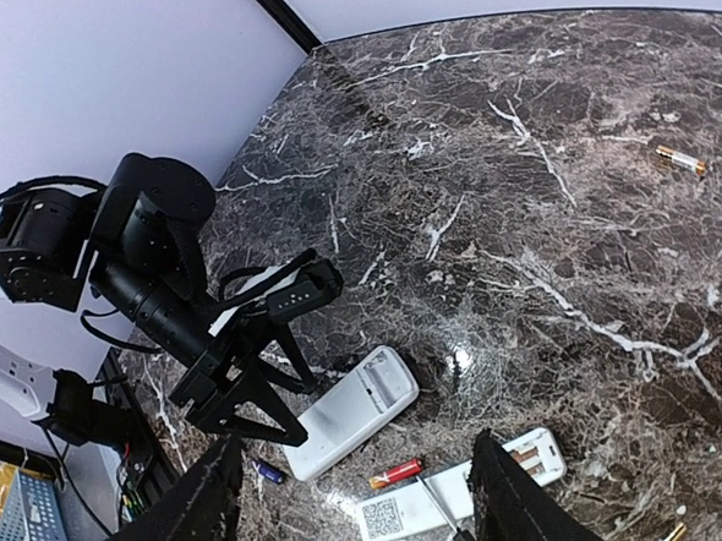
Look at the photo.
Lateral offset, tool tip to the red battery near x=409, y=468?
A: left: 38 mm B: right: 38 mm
B
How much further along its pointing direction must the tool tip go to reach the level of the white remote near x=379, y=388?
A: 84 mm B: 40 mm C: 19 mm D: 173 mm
D
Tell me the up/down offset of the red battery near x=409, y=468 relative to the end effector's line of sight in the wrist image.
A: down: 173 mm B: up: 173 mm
A
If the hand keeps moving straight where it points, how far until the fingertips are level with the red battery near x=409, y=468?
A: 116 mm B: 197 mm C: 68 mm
A
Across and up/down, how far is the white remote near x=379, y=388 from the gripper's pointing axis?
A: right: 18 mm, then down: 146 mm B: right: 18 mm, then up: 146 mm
A
